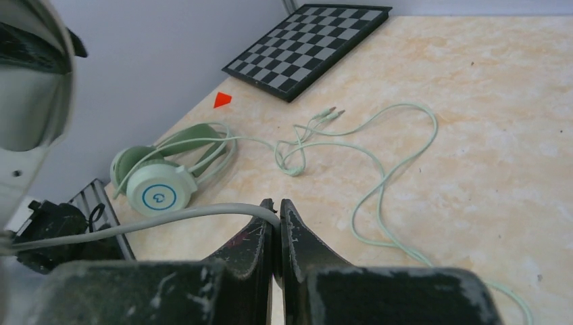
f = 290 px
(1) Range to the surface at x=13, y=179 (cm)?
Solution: Roughly 18.0 centimeters.
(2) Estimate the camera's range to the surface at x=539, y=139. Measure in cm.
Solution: Roughly 33.2 centimeters.
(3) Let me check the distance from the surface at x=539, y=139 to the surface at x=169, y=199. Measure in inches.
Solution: Roughly 20.2 inches.
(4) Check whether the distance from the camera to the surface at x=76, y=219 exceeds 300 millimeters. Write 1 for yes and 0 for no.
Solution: 1
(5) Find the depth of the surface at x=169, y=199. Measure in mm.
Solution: Roughly 481 millimeters.
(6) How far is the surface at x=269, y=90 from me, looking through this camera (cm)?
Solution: Roughly 61.6 centimeters.
